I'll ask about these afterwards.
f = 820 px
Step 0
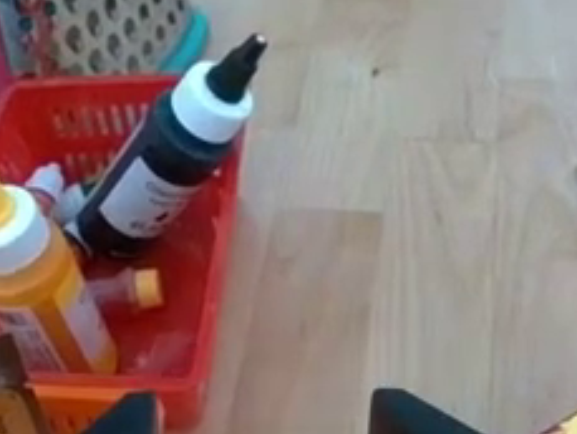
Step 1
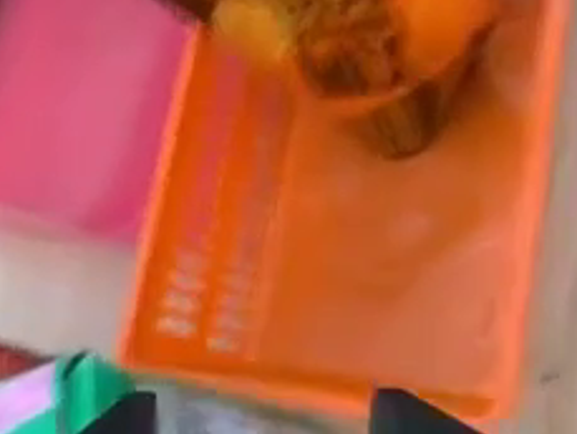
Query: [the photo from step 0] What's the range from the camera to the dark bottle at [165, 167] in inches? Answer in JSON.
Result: {"result_in": 11.9}
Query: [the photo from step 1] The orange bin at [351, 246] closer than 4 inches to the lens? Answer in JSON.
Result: {"result": false}
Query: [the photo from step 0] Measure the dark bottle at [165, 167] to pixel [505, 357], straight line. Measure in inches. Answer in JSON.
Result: {"result_in": 5.7}
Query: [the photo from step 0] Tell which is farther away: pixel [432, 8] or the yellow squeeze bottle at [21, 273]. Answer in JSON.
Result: {"result": "pixel [432, 8]"}
